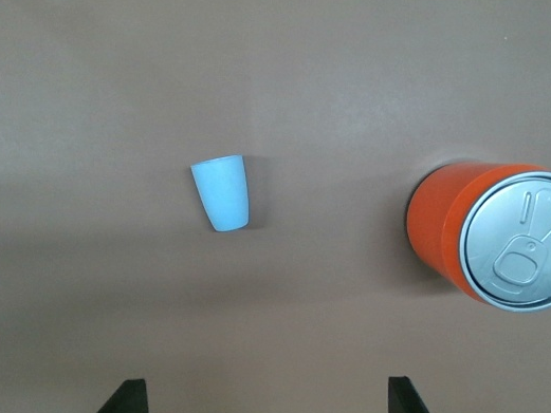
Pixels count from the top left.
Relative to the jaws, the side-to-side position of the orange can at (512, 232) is 26.3 cm to the right.
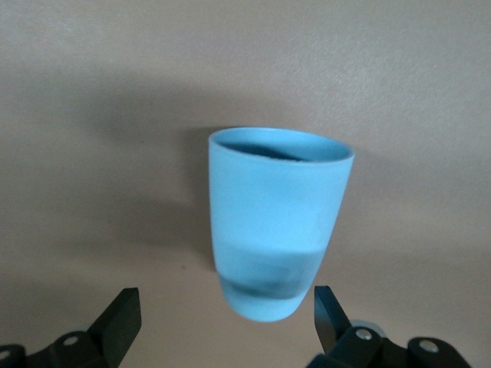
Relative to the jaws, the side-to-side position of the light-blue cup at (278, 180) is 2.6 cm to the right.
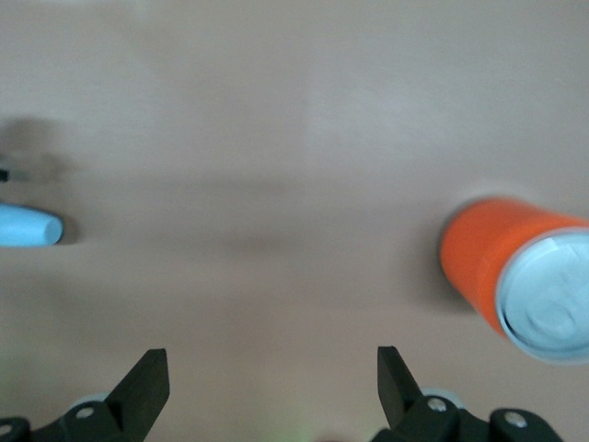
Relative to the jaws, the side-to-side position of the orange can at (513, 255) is 27.5 cm to the right.
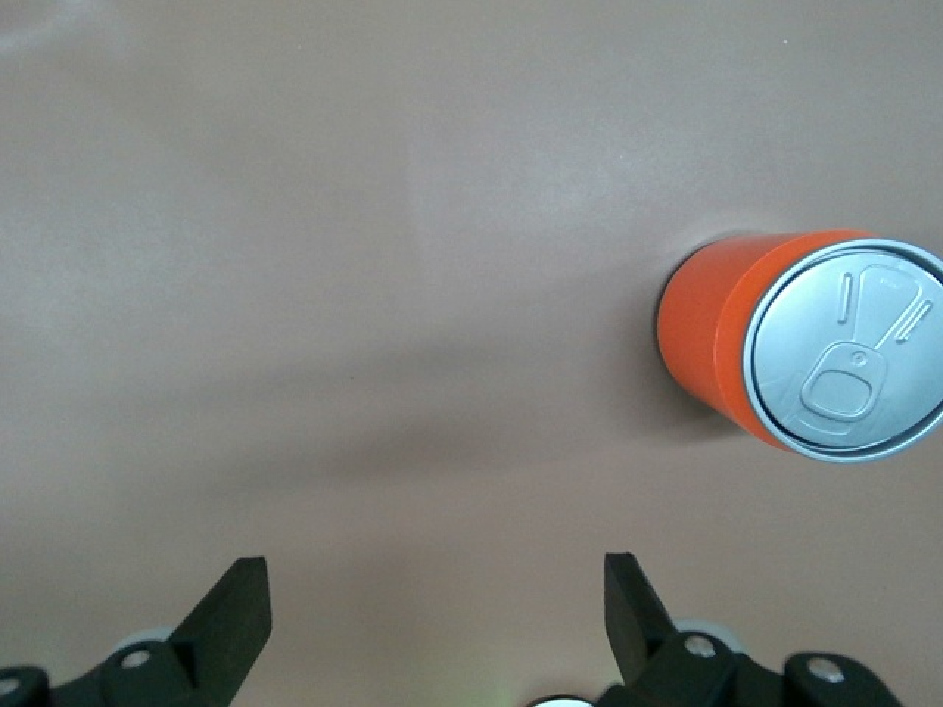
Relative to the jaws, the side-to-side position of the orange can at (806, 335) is 25.5 cm to the right.
